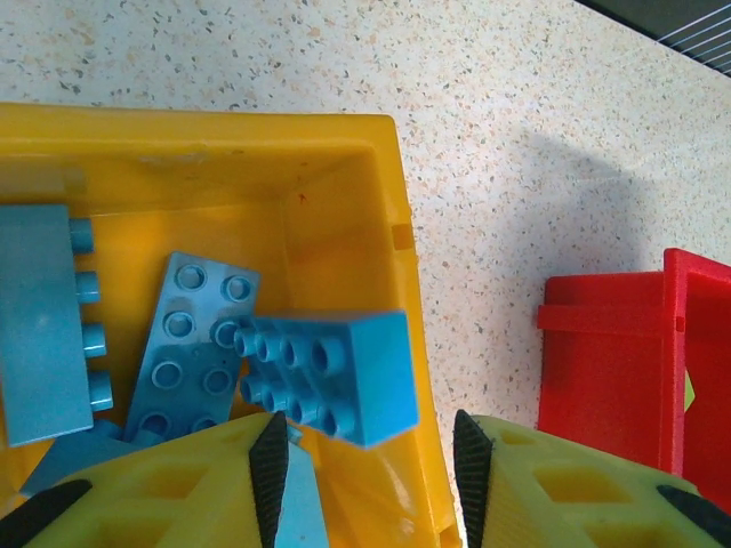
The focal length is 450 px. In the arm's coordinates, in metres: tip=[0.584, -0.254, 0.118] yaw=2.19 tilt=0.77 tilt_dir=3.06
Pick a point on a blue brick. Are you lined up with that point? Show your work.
Blue brick: pixel (191, 364)
Spot straight below the gripper: (338, 421)
Gap right in the image ≈ -0.022 m
Gap up in the image ≈ 0.008 m
Image right, in the arm's axes = (cos(yaw), sin(yaw)) = (cos(2.19), sin(2.19)) = (-0.580, 0.814)
Image up, in the arm's axes = (-sin(yaw), cos(yaw)) = (-0.814, -0.580)
Move = gap right * image right + gap up * image up = -0.022 * (-0.580, 0.814) + 0.008 * (-0.814, -0.580) = (0.006, -0.023) m
Goal = tip + move = (0.584, -0.254) + (0.006, -0.023) = (0.590, -0.277) m
Distance to move = sqrt(0.006^2 + (-0.023)^2) = 0.024 m
Lined up (within 0.02 m)? 0.024 >= 0.02, so no
